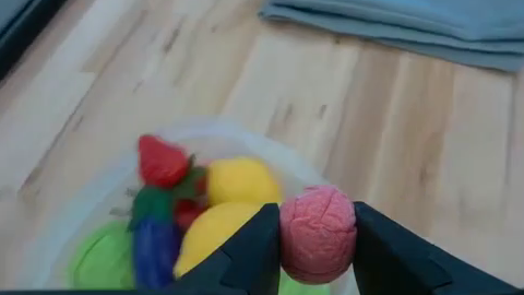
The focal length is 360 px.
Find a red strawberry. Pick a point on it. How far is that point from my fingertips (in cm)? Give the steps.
Where the fingertips would meet: at (313, 219), depth ≈ 11.0 cm
Red strawberry: at (164, 161), depth ≈ 21.6 cm
Ahead = object depth - fingertip depth = 21.6 - 11.0 = 10.6 cm
Right of the fingertips ≈ -8.1 cm
Down from the fingertips ≈ -1.7 cm
Total distance = sqrt(ahead^2 + right^2 + down^2) = sqrt(10.6^2 + (-8.1)^2 + (-1.7)^2) = 13.4 cm
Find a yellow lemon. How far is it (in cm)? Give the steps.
Pixel: (225, 217)
Edges: (176, 262), (241, 202)
Apparent span = sqrt((241 - 176)^2 + (262 - 202)^2) = 88 px
Real span ≈ 4.5 cm
Depth = focal length * real span / apparent span = 360 * 4.5 / 88 = 18.4 cm
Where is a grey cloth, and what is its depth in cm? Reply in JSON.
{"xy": [443, 7], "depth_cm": 30.4}
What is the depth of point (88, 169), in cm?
28.3
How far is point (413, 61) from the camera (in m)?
0.298
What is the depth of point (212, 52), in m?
0.327
